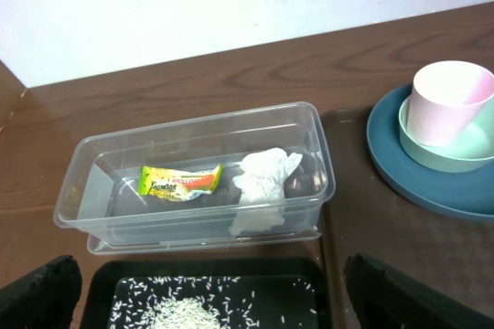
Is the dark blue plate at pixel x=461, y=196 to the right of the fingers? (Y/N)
Y
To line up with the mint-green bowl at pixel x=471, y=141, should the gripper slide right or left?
Right
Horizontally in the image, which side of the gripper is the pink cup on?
Right
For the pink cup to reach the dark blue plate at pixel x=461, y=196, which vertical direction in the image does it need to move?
Down
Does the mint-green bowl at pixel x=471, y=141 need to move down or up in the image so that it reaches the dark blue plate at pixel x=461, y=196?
Down
